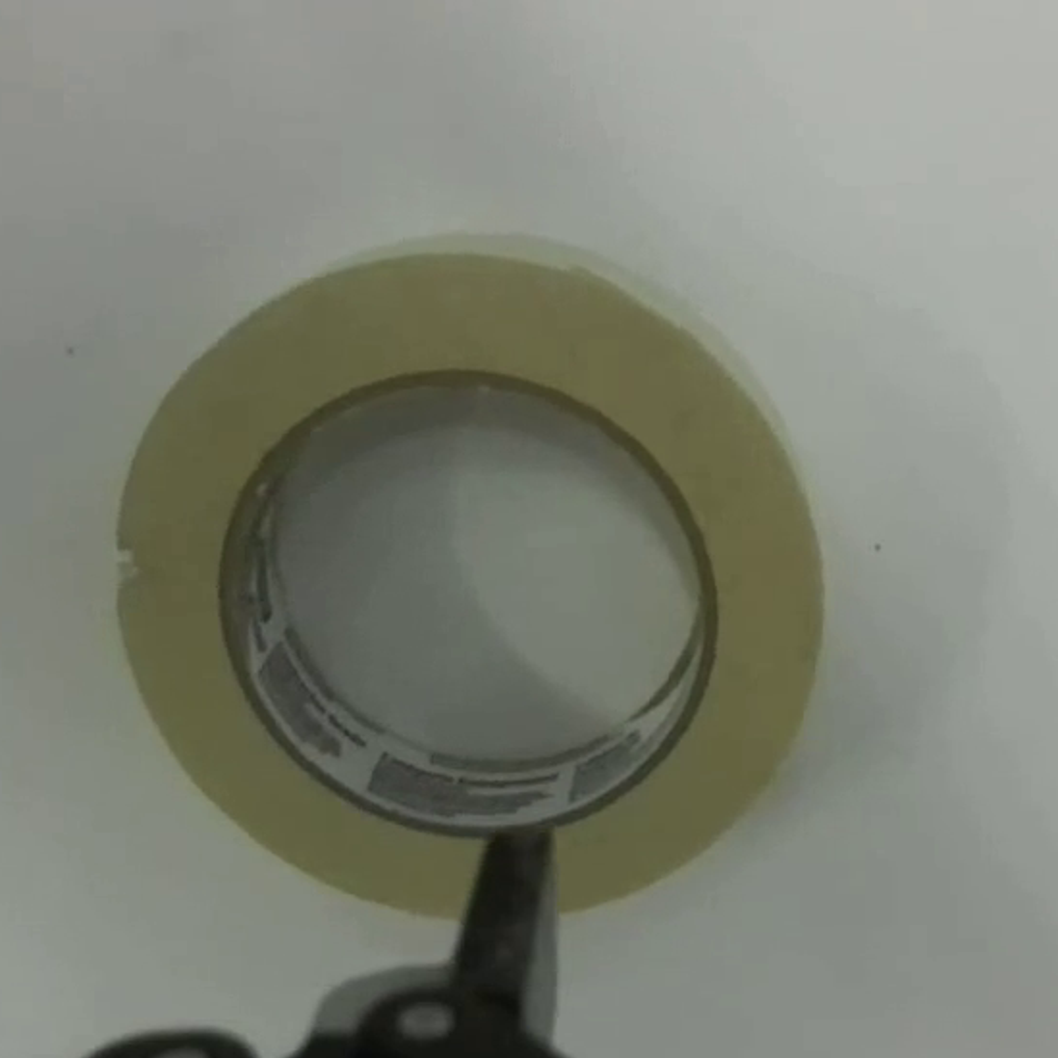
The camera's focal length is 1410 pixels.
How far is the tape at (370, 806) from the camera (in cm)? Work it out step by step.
Real span ≈ 11.3 cm
Edge pixels: (122, 582), (819, 582)
Apparent span = 819 - 122 = 697 px
Distance = focal length × real span / apparent span = 1410 × 11.3 / 697 = 22.9 cm
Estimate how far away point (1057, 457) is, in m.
0.24
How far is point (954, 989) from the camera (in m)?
0.29
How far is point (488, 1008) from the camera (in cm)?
11.9
